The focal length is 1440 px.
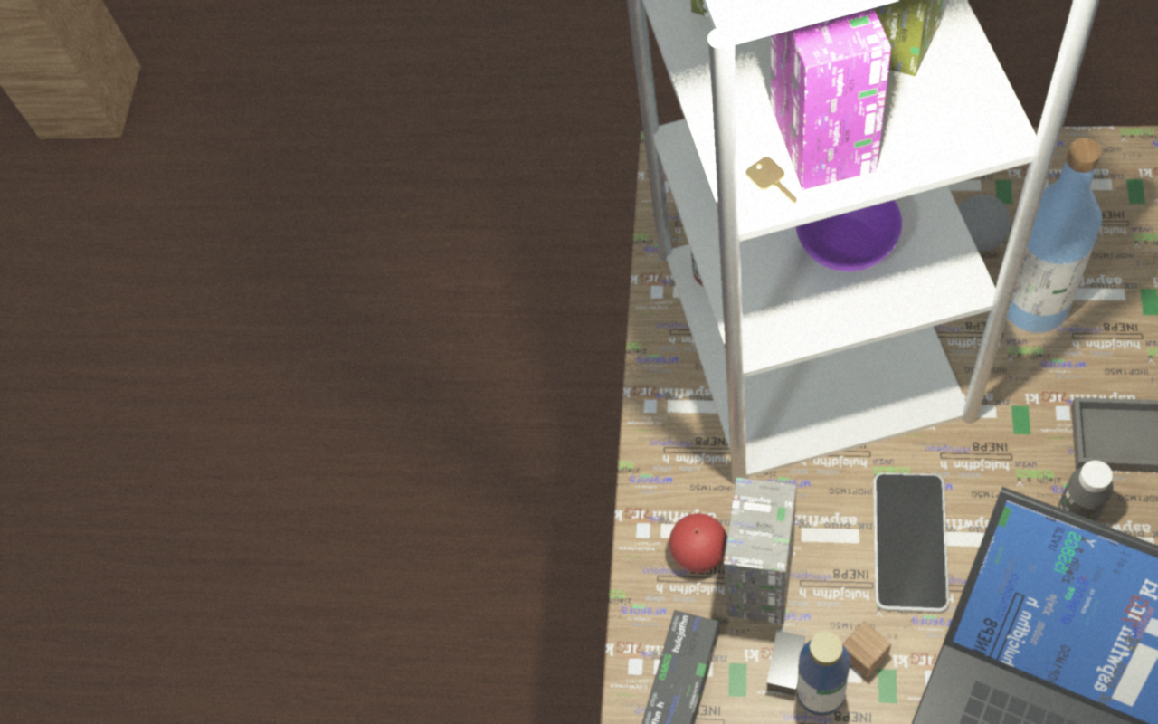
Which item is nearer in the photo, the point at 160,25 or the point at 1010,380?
the point at 1010,380

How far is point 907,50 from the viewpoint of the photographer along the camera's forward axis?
1.214m

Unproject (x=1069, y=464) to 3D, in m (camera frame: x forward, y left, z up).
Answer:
(1.587, -0.541, -0.113)

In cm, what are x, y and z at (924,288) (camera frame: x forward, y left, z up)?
(142.1, -34.0, 7.3)

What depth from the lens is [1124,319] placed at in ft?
5.455

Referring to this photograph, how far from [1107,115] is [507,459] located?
135.3 cm

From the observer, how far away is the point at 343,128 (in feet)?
9.911

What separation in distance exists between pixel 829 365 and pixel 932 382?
0.118 meters

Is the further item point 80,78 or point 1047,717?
point 80,78

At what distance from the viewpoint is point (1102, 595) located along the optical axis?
1.378 metres

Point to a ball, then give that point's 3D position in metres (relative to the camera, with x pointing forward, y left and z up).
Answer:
(985,221), at (1.673, -0.472, 0.163)

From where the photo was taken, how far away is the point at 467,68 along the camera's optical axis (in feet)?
10.038

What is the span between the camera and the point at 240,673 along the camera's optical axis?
2483 millimetres

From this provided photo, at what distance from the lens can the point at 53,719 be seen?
2.483 metres

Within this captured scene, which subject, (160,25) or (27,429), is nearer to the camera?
(27,429)

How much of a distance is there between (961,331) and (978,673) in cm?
40.9

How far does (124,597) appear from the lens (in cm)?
257.5

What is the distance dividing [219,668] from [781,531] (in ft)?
4.593
